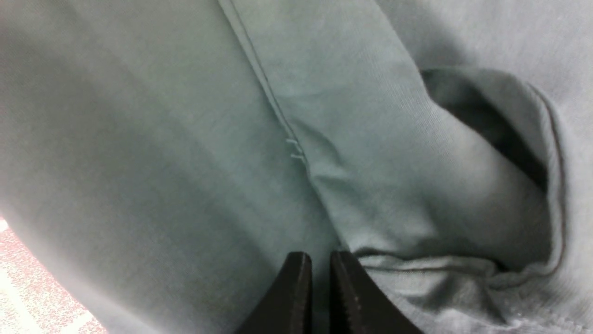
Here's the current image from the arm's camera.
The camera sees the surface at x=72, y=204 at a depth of 0.13m.
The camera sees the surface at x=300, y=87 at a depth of 0.14m.
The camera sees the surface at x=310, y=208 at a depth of 0.14m.
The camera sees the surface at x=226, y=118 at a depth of 0.15m.
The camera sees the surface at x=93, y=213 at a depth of 0.13m.
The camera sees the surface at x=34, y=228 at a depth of 0.13m.
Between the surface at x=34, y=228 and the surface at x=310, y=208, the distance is 0.09m.
